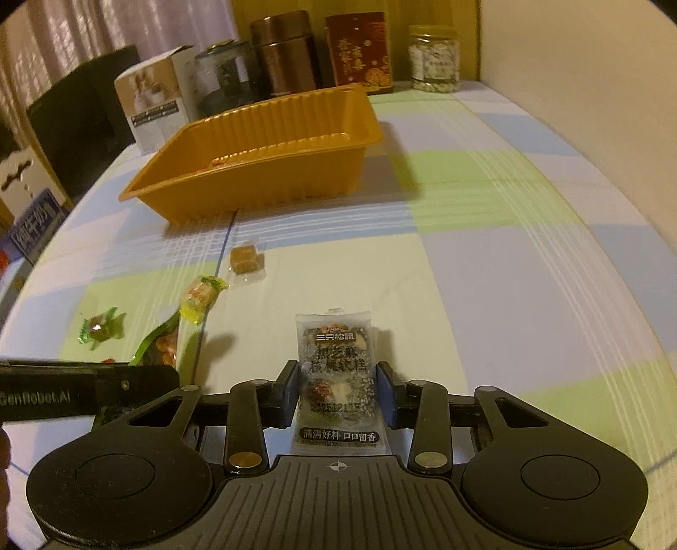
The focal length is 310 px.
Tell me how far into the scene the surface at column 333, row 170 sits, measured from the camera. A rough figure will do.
269 mm
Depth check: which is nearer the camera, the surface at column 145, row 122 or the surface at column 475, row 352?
the surface at column 475, row 352
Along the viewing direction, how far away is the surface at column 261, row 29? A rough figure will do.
397 mm
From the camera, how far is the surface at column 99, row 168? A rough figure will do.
687 mm
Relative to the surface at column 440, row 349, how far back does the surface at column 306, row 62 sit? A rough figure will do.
270 mm
